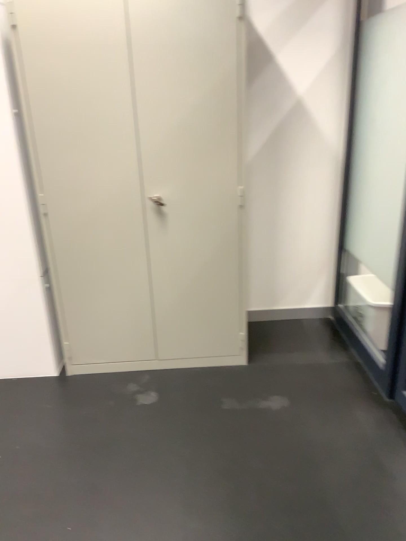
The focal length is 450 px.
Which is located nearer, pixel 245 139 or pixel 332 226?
pixel 245 139

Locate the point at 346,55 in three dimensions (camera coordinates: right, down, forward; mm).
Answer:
(794, -1150, 2453)

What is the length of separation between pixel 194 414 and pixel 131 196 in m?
1.08

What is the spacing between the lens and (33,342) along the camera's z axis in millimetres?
2420

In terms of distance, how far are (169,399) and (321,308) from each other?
1287 mm

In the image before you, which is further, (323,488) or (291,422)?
(291,422)

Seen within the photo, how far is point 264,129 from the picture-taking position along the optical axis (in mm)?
2572

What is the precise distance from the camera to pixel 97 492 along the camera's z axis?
5.58 feet

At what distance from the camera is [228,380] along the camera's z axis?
2.35 meters

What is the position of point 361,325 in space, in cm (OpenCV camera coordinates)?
(89, 34, 251)

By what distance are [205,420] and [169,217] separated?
3.20 feet

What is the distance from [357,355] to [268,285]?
2.38 feet

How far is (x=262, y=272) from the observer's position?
9.50ft

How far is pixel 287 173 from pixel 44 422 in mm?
1881

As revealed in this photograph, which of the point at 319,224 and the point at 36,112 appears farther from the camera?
the point at 319,224

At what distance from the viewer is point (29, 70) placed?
1.93 meters

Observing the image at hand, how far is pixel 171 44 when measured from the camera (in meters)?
1.91

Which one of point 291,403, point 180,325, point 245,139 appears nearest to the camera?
point 291,403

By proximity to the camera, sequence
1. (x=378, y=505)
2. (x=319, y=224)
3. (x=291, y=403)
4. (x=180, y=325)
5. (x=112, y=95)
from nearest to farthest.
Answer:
(x=378, y=505) < (x=112, y=95) < (x=291, y=403) < (x=180, y=325) < (x=319, y=224)

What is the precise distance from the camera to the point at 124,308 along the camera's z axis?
7.73ft

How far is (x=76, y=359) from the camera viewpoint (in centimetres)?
245

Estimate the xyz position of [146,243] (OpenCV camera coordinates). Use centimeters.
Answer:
(-28, -11, 223)

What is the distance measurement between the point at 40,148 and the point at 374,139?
5.98 feet
